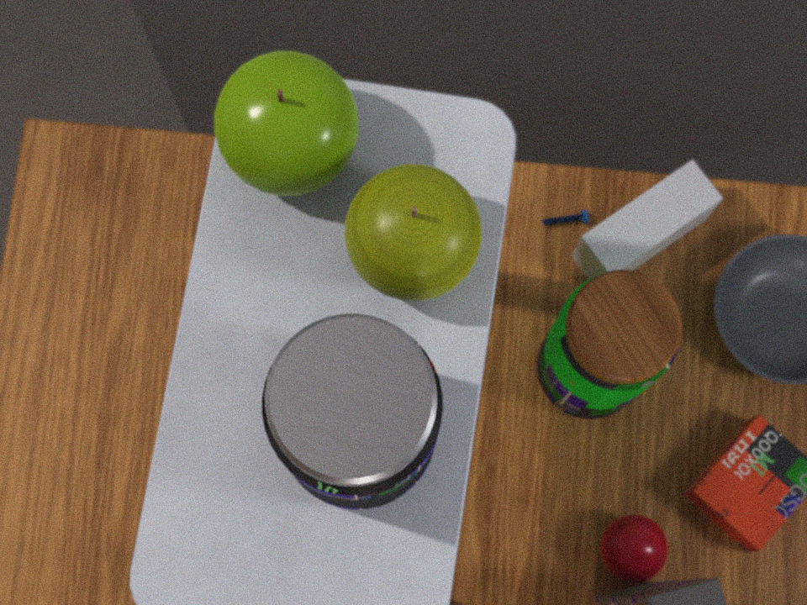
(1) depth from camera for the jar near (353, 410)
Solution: 0.517 m
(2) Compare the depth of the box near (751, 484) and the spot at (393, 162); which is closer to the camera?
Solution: The spot at (393, 162)
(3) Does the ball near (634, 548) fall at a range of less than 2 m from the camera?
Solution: Yes
